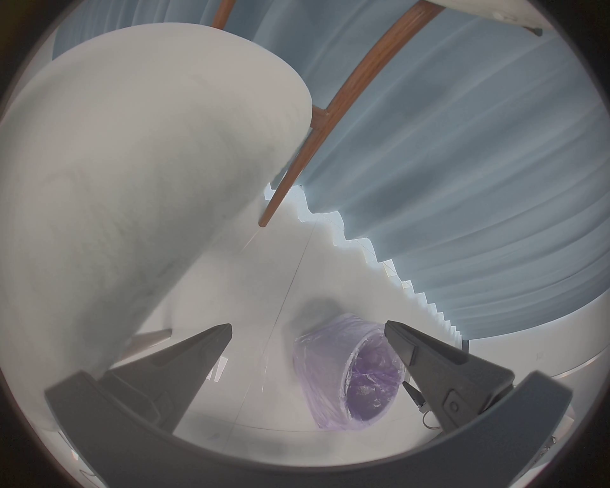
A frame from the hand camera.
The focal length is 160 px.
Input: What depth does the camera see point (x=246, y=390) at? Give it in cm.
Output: 34.7 cm
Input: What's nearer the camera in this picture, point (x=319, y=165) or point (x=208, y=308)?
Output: Point (x=208, y=308)
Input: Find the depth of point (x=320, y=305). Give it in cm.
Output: 56.1 cm
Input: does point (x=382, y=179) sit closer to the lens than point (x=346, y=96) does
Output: No
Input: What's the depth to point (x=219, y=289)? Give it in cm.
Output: 41.4 cm
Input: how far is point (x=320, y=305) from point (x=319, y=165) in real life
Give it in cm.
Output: 49.5 cm
